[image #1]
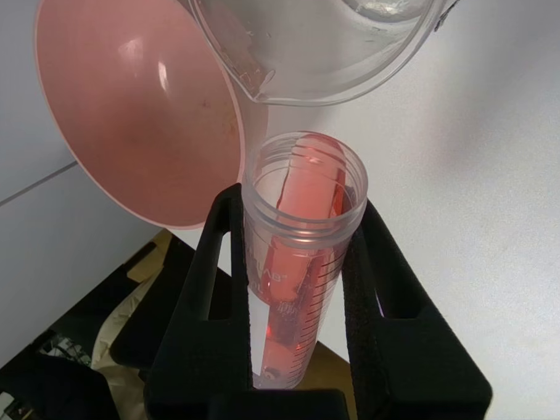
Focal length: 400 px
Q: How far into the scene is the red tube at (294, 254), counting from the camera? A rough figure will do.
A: 104 mm
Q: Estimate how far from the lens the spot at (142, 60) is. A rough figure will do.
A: 259 mm
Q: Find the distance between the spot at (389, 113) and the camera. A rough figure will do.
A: 231 mm
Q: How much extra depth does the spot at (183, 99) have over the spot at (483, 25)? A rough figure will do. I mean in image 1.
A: 88 mm
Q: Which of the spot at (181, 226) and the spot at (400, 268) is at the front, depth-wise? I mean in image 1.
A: the spot at (400, 268)
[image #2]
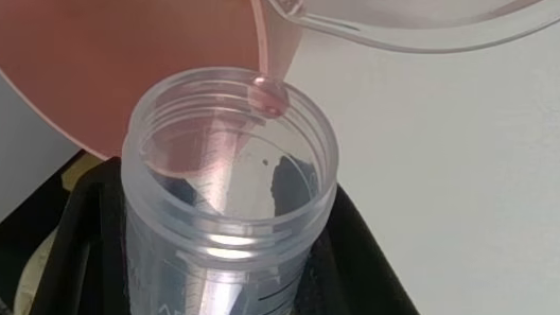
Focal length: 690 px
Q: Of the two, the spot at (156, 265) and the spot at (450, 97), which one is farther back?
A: the spot at (450, 97)
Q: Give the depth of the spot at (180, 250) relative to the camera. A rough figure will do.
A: 99 mm
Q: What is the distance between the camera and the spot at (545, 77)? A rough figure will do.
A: 244 mm
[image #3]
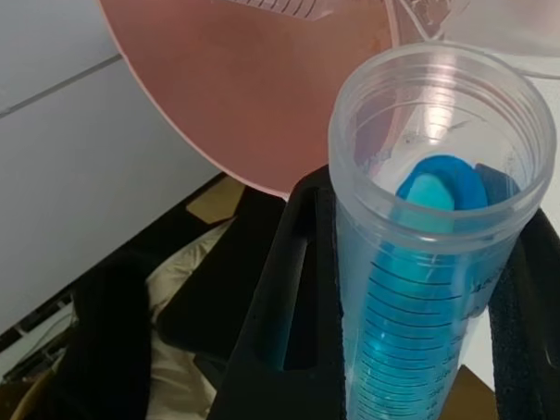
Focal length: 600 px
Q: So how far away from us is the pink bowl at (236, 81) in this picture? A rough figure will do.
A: 279 mm
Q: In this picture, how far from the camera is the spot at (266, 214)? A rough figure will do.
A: 961 mm
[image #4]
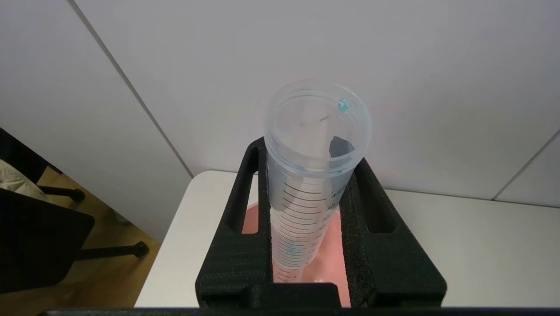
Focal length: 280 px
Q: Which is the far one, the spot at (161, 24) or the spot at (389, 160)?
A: the spot at (389, 160)
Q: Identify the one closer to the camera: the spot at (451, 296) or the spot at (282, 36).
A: the spot at (282, 36)
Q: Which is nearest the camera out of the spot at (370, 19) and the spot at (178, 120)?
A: the spot at (370, 19)
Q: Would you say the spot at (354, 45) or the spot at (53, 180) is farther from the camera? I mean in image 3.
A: the spot at (53, 180)
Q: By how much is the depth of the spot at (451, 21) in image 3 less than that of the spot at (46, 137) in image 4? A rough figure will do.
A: 359 mm
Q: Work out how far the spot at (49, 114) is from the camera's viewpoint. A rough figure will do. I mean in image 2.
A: 271 mm
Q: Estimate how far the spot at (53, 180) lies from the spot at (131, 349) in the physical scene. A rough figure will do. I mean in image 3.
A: 525 mm
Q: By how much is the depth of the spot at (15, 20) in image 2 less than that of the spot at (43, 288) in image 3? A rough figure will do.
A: 416 mm
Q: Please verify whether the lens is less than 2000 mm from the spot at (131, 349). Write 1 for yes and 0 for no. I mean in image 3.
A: 1
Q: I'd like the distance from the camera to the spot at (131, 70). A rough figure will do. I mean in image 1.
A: 263 mm
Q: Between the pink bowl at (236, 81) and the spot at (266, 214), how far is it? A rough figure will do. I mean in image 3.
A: 685 mm
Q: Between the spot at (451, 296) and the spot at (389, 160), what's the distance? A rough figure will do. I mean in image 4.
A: 149 mm
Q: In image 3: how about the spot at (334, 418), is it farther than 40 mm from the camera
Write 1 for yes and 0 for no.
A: 1
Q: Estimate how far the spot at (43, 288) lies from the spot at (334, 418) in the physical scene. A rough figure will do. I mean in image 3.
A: 668 mm
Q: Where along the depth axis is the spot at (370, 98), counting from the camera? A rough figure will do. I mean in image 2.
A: 289 mm
